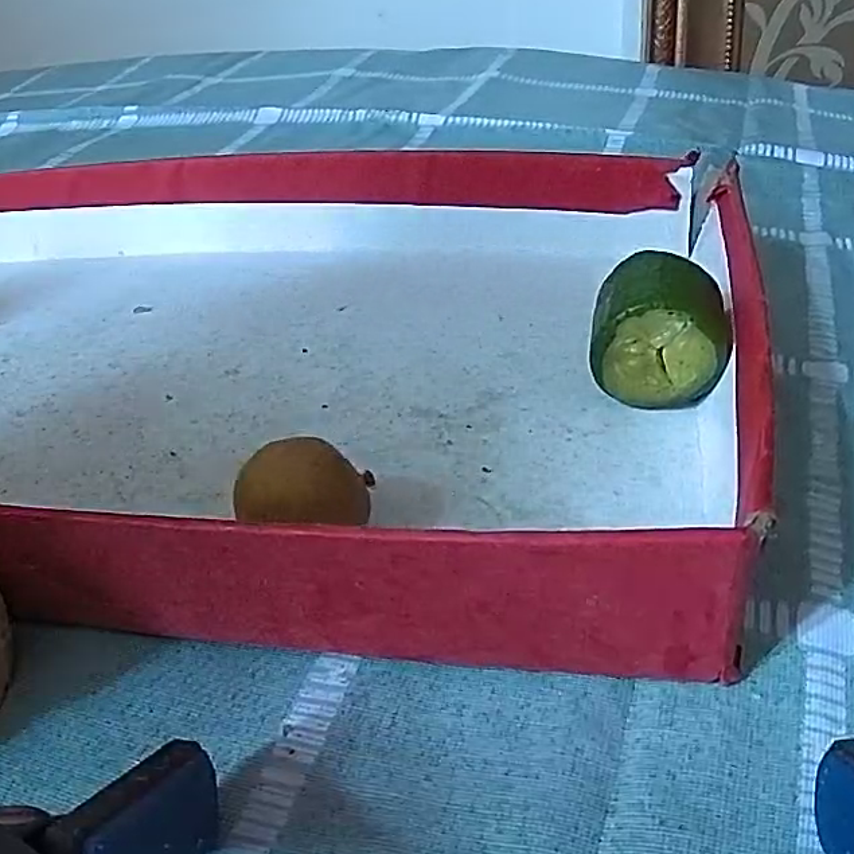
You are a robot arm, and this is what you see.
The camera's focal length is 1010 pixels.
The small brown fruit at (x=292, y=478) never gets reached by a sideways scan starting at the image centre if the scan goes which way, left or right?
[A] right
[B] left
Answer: A
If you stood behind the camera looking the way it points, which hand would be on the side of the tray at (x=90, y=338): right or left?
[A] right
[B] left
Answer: B
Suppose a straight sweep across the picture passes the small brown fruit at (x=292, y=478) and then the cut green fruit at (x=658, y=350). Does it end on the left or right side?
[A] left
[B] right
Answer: B
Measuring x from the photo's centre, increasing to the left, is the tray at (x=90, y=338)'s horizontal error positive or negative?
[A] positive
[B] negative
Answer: A
